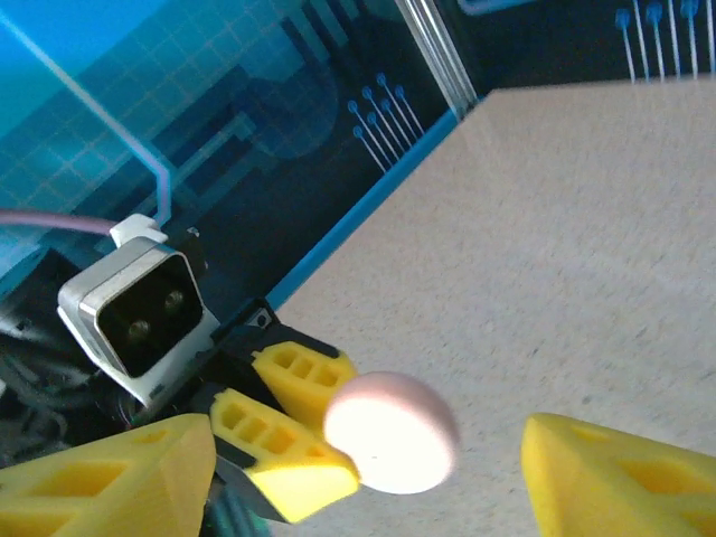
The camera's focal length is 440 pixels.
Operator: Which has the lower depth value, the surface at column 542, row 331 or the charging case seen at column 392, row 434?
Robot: The charging case seen at column 392, row 434 is closer.
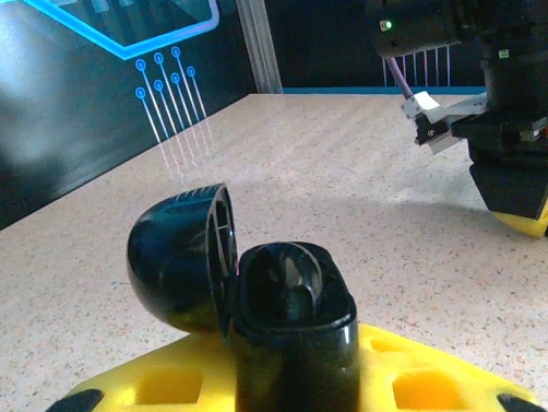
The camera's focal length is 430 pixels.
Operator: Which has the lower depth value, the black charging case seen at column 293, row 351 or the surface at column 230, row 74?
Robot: The black charging case seen at column 293, row 351 is closer.
